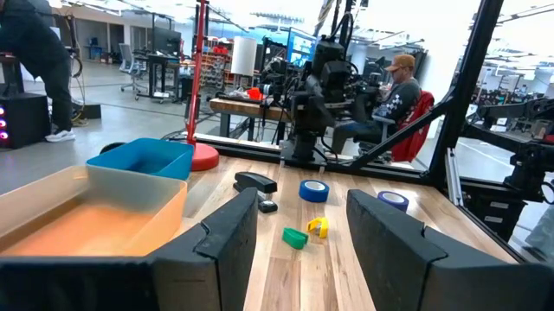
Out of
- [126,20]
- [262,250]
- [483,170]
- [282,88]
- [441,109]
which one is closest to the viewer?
[262,250]

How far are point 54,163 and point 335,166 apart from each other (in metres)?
2.856

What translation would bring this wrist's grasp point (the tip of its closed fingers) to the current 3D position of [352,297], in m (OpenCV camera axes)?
(0.083, 0.157, 0.241)

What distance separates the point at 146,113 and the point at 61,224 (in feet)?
15.505

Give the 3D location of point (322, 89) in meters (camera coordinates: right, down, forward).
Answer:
(0.095, -0.149, 0.609)

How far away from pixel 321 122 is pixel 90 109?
4.234 m

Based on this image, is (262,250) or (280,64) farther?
(280,64)

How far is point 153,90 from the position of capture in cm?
509.7

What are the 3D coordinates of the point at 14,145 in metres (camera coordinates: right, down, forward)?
(-2.646, -0.124, 2.777)

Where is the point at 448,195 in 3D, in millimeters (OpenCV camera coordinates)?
(425, 95, 695)

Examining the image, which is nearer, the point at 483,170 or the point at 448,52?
the point at 483,170

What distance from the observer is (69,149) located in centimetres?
291.3

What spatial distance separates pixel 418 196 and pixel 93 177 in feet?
2.266

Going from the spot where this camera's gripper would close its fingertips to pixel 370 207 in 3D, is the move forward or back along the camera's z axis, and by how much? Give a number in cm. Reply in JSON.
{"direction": "back", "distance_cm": 2.2}

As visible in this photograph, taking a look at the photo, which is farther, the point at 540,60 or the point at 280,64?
the point at 540,60

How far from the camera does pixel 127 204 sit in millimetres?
464

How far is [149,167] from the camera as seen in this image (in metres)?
0.635

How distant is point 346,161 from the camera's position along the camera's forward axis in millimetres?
792

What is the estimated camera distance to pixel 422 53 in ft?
13.737

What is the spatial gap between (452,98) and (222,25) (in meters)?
4.145

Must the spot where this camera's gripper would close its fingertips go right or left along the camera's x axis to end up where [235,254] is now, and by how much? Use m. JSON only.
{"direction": "left", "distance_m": 0.021}

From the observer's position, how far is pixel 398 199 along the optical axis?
590 millimetres

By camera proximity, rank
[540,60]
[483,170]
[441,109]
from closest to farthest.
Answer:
[441,109] < [483,170] < [540,60]

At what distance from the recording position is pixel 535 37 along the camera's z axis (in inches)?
151.81

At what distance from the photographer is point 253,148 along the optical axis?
84.4 cm

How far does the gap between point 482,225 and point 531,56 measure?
487.1 cm

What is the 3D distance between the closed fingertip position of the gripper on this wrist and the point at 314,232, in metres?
0.390
